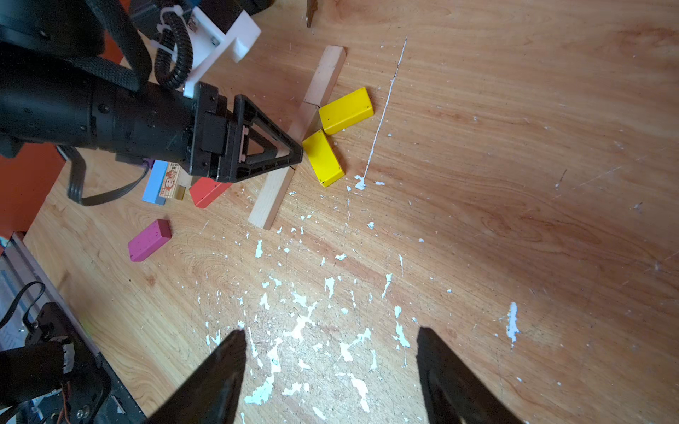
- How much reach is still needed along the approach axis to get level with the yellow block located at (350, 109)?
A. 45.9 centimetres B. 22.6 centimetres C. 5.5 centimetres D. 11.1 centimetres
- B
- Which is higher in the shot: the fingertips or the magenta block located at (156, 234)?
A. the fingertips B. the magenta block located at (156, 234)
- B
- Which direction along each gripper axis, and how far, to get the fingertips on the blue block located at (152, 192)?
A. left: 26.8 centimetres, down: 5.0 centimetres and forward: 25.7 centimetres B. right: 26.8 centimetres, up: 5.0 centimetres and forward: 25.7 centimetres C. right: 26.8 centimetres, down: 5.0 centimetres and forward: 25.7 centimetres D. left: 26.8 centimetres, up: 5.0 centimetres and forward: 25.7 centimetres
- A
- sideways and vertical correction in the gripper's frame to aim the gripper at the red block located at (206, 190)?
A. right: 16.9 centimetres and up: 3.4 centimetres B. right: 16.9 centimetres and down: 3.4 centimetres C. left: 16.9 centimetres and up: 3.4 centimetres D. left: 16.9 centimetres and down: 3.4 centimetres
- D
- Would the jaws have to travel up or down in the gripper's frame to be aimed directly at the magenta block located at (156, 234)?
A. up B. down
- B
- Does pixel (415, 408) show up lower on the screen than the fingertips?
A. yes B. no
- A
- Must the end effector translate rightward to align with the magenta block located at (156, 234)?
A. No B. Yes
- A
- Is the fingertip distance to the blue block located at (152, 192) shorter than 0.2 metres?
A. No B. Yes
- A
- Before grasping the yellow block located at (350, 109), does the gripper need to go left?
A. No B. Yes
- A
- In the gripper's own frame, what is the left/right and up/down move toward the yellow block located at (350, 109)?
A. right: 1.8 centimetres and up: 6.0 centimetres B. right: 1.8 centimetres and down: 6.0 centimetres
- A
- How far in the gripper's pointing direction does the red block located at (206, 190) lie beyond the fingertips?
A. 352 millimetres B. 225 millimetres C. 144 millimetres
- B
